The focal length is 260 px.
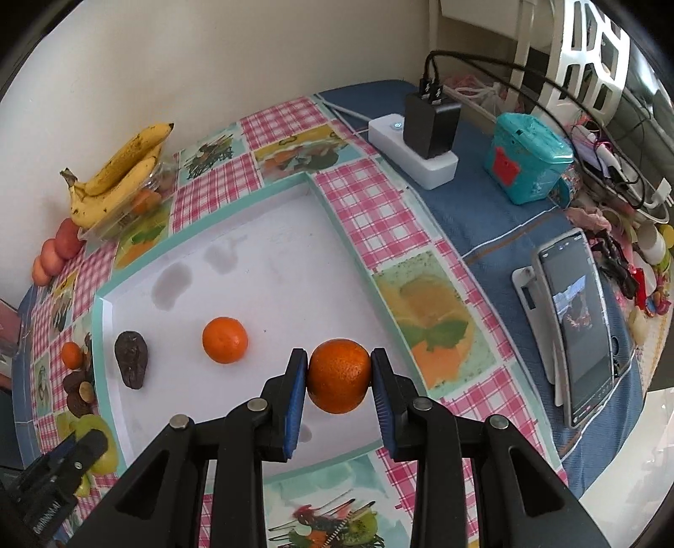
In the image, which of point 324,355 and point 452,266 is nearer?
point 324,355

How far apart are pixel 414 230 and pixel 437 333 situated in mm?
98

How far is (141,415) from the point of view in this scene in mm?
184

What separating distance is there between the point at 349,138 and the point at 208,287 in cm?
25.4

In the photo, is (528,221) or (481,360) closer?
(481,360)

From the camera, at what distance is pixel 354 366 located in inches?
3.95

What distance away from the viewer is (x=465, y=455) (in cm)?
6.1

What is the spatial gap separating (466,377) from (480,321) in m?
0.05

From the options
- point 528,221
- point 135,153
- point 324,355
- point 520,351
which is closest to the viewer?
point 324,355

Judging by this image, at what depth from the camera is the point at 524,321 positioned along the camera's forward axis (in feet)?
0.60

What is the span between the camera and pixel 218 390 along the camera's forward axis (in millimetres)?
190

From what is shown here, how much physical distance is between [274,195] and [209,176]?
153 mm

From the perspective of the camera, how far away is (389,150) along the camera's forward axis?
26.6 centimetres

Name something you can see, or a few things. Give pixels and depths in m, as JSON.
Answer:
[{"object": "orange", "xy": [339, 375], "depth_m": 0.098}]

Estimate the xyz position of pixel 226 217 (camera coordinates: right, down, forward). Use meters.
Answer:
(-0.109, -0.072, 0.236)

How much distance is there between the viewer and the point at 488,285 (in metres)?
0.20

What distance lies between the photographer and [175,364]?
20.2cm

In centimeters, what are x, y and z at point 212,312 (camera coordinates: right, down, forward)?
(-11.2, 2.1, 21.7)
